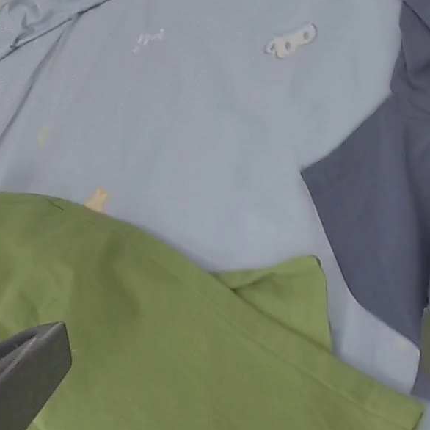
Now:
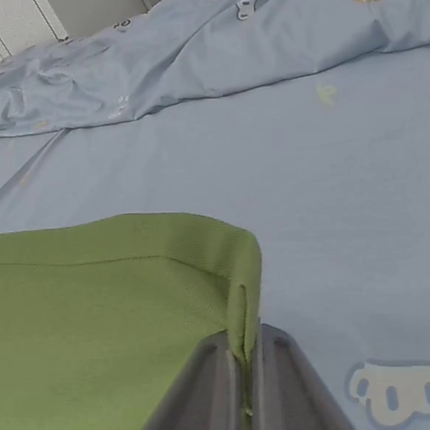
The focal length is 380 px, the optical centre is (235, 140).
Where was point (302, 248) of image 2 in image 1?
[241, 6]
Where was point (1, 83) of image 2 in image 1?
[13, 4]
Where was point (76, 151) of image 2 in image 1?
[91, 22]
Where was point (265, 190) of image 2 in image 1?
out of view
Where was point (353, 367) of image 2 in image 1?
[267, 42]
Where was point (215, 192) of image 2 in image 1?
[190, 1]
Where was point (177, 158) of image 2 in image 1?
out of view
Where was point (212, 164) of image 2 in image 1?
out of view
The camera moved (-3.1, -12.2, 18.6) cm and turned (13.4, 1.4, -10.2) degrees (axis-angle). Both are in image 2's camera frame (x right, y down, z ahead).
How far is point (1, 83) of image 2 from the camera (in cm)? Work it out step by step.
Same point in image 1: (13, 4)
Lens distortion: too large to triangulate
Depth by eye ≈ 79.2 cm
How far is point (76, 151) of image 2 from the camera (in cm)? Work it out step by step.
Same point in image 1: (91, 22)
Lens distortion: too large to triangulate
Depth by eye ≈ 51.5 cm
